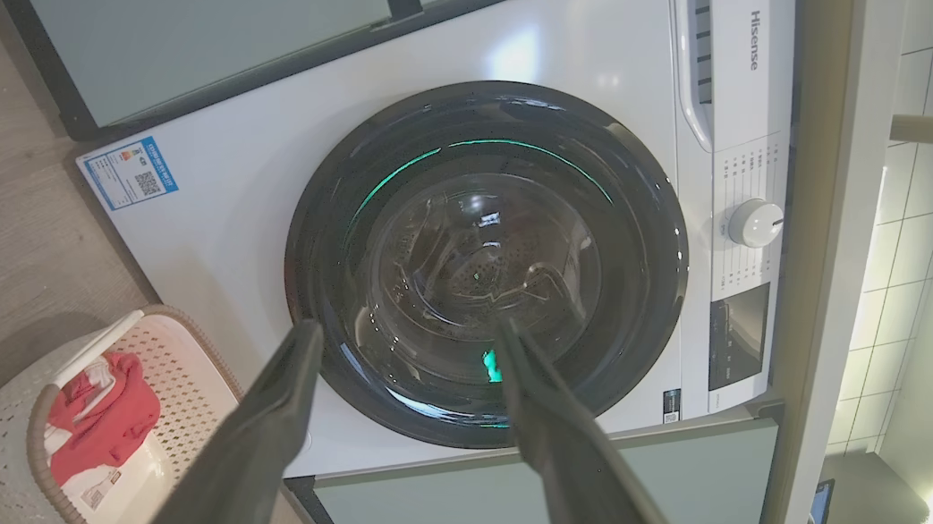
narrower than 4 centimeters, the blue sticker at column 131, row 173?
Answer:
No
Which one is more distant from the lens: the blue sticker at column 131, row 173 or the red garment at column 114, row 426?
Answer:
The blue sticker, by depth.
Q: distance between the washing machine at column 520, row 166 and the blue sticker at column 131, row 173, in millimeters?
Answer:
Roughly 482 millimeters.
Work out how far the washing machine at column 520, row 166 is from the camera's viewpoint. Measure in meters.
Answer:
About 0.495 meters.
